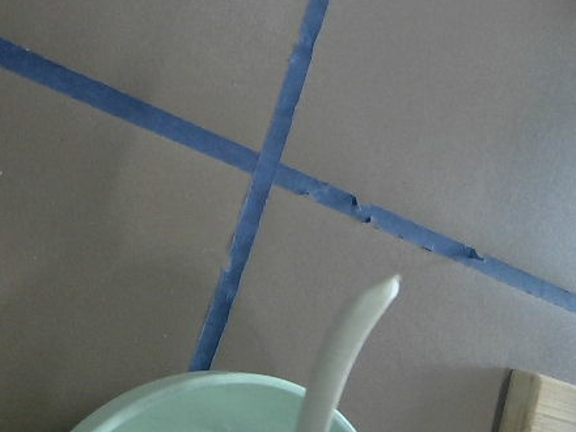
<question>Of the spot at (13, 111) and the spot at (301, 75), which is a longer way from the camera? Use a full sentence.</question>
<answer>From the camera's viewpoint, the farther of the spot at (13, 111) and the spot at (301, 75) is the spot at (301, 75).</answer>
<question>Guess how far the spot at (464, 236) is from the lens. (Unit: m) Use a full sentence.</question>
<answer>The camera is separated from the spot at (464, 236) by 0.320 meters.</answer>
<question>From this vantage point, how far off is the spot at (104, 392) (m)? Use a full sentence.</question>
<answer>From the lens, the spot at (104, 392) is about 0.229 meters away.</answer>
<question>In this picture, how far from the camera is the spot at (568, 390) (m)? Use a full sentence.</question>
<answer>The camera sees the spot at (568, 390) at a depth of 0.339 meters.</answer>
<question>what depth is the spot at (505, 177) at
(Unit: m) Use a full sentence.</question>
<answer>In this image, the depth of the spot at (505, 177) is roughly 0.335 meters.</answer>
